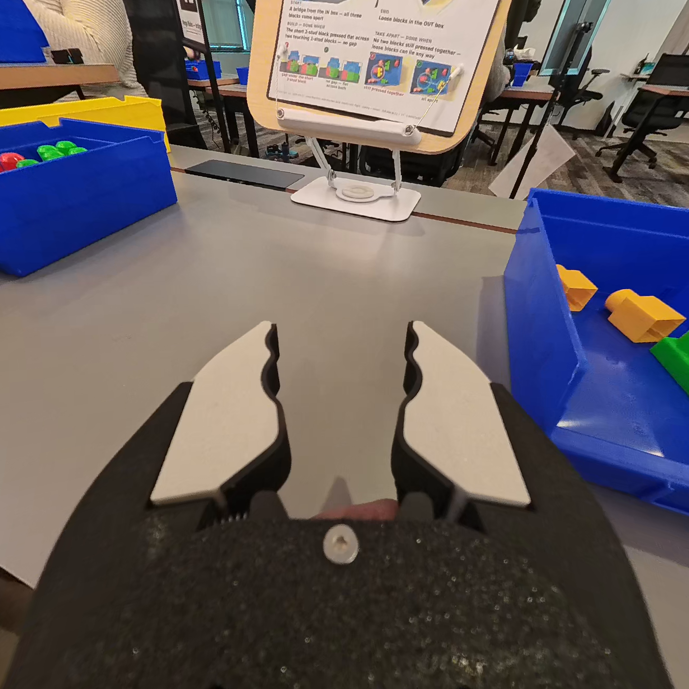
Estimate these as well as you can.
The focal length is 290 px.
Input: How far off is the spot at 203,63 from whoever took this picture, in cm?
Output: 234.9 centimetres.
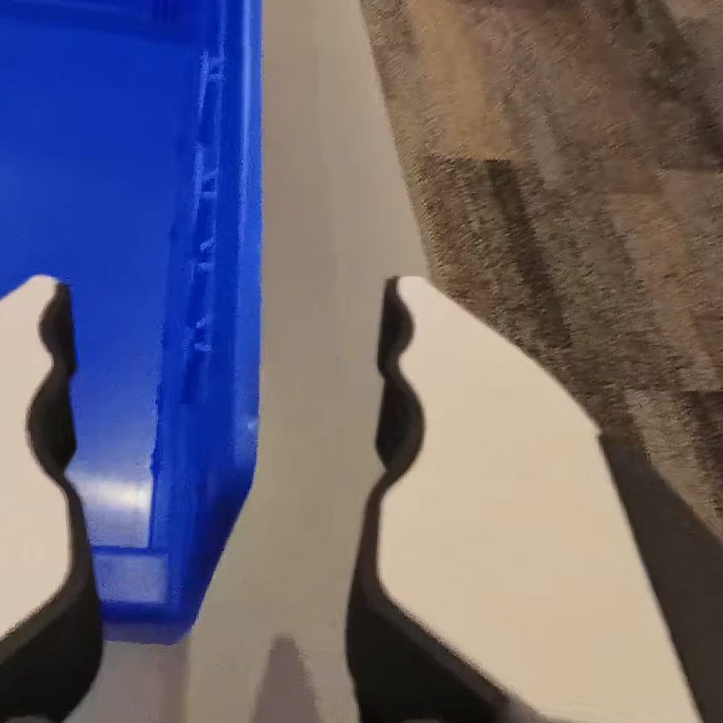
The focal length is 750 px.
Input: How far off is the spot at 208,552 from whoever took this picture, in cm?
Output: 14.5 centimetres.
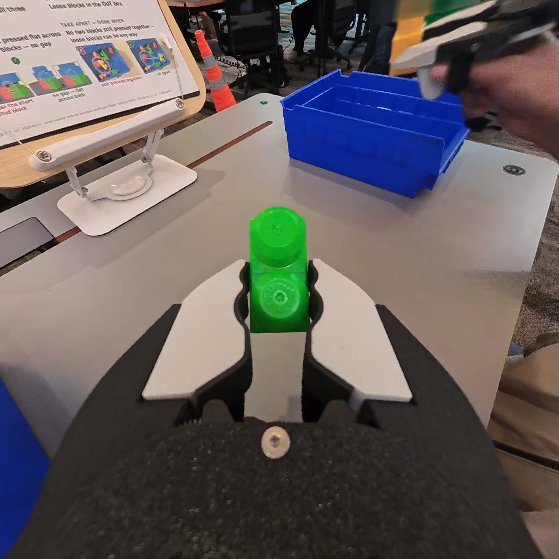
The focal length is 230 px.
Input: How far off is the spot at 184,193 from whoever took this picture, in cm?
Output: 44.2 centimetres.
